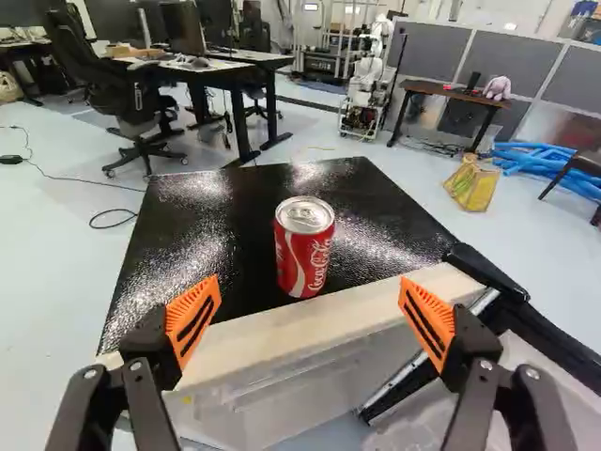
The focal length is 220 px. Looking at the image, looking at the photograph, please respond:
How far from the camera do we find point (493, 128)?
2516mm

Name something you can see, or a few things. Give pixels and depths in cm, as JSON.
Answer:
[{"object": "red can", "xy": [304, 255], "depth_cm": 20.8}]

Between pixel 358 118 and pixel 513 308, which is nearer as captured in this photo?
pixel 513 308

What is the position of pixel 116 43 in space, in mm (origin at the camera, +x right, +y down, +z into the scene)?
(-1715, -1712, 1922)

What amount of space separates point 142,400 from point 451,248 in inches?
14.27

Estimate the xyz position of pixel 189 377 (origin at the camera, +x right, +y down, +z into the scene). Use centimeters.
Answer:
(-10.4, 12.3, 19.4)

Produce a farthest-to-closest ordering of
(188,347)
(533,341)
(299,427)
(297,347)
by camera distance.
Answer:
(299,427), (533,341), (297,347), (188,347)

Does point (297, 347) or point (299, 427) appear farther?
point (299, 427)

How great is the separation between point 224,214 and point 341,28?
19.979 ft

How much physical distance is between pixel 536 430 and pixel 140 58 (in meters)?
2.459

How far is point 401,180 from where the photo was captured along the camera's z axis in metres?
2.152

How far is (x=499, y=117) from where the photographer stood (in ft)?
8.338

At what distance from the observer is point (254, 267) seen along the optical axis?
0.936 feet

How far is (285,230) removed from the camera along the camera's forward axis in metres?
0.199

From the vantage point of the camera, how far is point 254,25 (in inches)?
86.62

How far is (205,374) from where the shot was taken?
19.6 cm

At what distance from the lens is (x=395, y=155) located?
255.4 centimetres

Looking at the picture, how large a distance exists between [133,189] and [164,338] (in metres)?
2.055
